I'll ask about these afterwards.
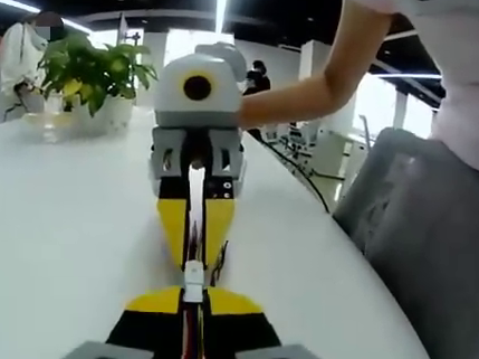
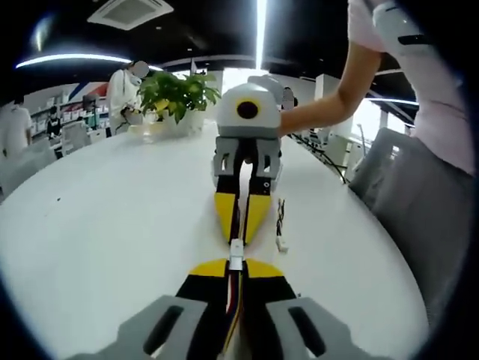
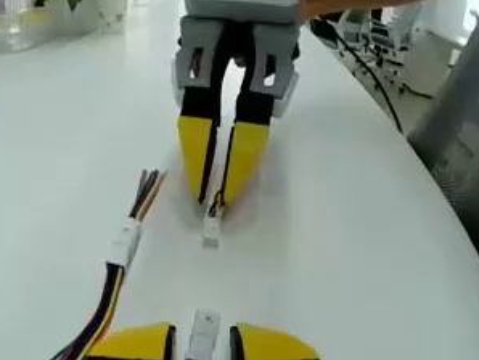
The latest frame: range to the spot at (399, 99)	314.4cm
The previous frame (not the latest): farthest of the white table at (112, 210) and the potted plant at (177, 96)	the potted plant
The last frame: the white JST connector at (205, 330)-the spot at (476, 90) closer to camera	the white JST connector at (205, 330)
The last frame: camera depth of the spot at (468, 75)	28.1cm
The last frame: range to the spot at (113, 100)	34.9cm
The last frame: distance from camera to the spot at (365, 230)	21.4cm
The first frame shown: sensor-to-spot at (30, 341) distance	7.6cm
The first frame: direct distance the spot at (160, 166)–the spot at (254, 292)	13.2cm
